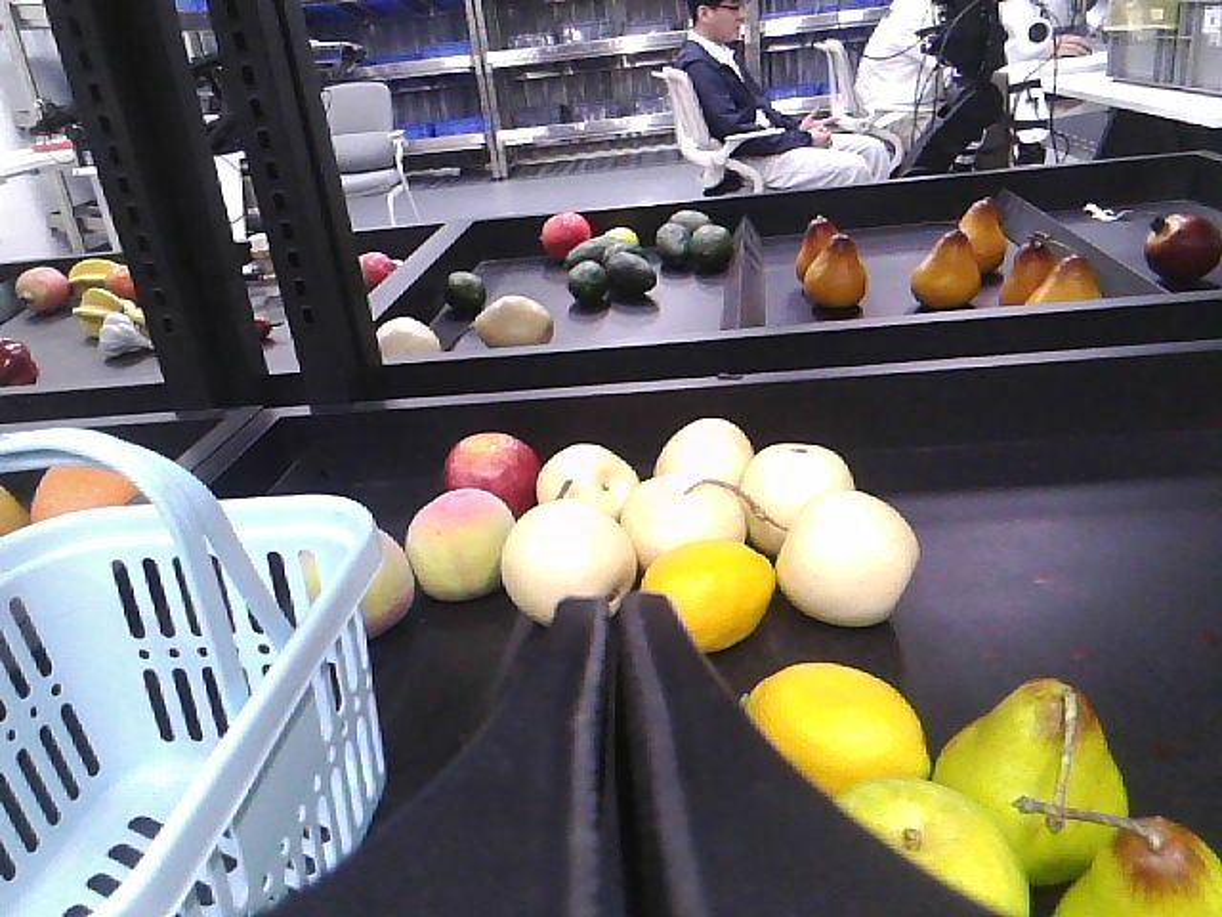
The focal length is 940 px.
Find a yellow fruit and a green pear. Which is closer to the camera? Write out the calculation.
Yellow fruit: at (718, 583), depth ≈ 54.8 cm
Green pear: at (1037, 746), depth ≈ 37.6 cm
Comparison: 37.6 < 54.8
Closer to the camera: green pear
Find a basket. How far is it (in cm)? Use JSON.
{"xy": [180, 734], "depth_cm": 51.3}
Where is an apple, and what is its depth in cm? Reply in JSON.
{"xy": [493, 463], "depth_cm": 70.9}
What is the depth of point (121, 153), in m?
0.787
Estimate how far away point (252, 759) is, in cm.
31.2
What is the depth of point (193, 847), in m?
0.276
